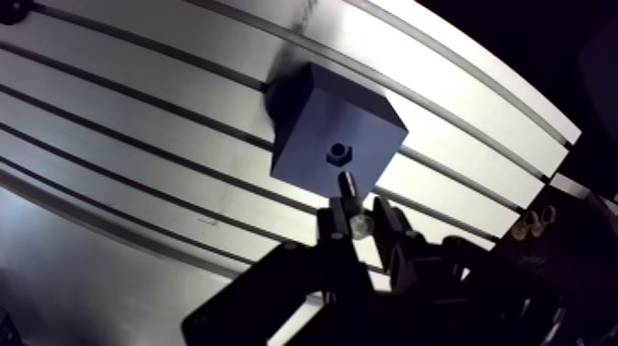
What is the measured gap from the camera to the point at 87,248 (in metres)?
0.38

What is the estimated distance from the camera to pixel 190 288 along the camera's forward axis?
0.42 meters

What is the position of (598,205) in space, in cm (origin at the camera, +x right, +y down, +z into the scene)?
(179.0, 17.2, 151.3)

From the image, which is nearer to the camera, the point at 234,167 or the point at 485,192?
the point at 234,167

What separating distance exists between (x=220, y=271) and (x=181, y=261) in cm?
4.8

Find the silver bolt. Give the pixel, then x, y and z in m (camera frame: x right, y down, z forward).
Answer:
(347, 187), at (0.027, 0.006, 0.187)

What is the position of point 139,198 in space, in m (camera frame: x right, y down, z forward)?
(-0.169, 0.023, 0.355)

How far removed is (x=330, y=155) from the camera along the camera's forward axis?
0.828 ft

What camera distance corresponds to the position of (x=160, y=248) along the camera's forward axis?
39.0 cm

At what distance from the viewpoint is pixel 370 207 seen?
352 mm

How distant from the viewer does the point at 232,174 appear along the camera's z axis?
0.34m

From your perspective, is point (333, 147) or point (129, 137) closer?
point (333, 147)

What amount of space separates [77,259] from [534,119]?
22.62 inches

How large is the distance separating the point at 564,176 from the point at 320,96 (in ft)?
5.96

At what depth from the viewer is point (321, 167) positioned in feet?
0.82

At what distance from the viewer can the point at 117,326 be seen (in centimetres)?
47.8

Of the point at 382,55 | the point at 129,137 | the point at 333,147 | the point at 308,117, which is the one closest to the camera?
the point at 308,117

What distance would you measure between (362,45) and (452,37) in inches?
3.18
